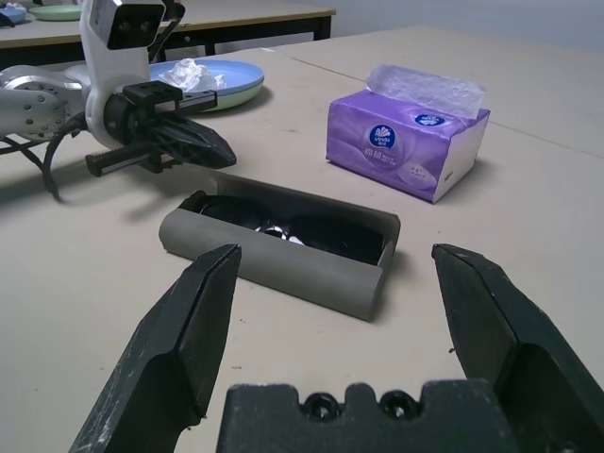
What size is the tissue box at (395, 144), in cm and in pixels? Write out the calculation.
Actual span ≈ 14.4 cm
Edges: (327, 133), (475, 158)
Span in pixels = √((475 - 327)² + (158 - 133)²) = 150 px
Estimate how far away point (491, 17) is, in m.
1.229
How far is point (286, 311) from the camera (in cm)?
22.8
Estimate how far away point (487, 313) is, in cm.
8.9
